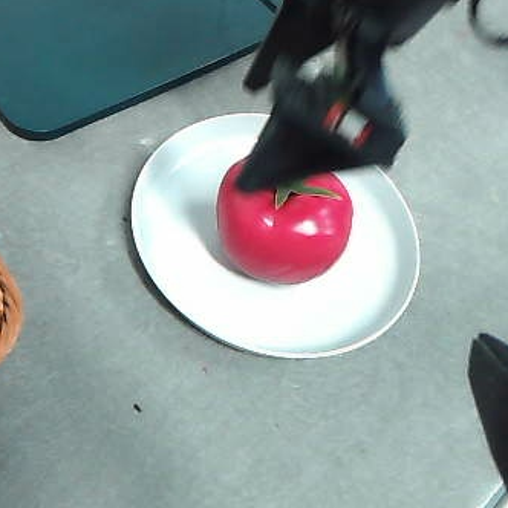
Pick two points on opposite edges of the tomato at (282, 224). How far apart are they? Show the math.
Actual size: about 7.6 cm
Endpoints: (217, 214), (349, 235)
Size in the image = sqrt((349 - 217)^2 + (235 - 214)^2) = 134 px
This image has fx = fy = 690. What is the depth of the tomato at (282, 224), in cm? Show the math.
Depth = focal length * actual size / size in the image = 690 * 7.6 / 134 = 39.1 cm
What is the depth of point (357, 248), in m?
0.46
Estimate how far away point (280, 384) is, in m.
0.40
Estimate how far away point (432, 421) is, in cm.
39.9
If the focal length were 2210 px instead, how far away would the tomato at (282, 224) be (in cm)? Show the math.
Depth = focal length * actual size / size in the image = 2210 * 7.6 / 134 = 125.3 cm
